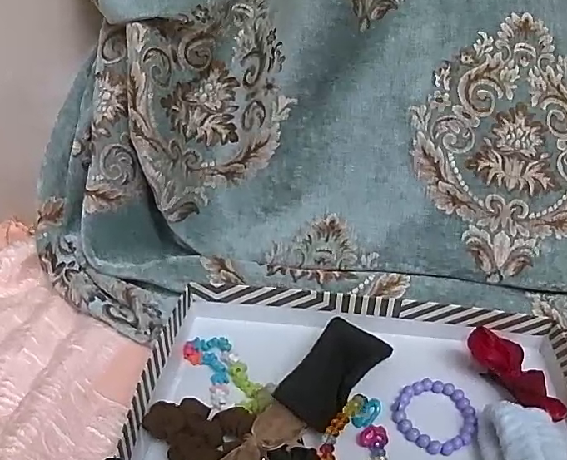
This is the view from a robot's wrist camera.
> If I'm looking through this camera, how far away is the surface at (381, 155), in inches? Number only.
18.8
> Check: the surface at (298, 161) nearer than 10 in to camera?
no
> Distance, the surface at (31, 232) to the surface at (298, 161), in inches? Number only.
13.2
> What's the camera's distance to the surface at (177, 205), in inches? Number only.
19.2
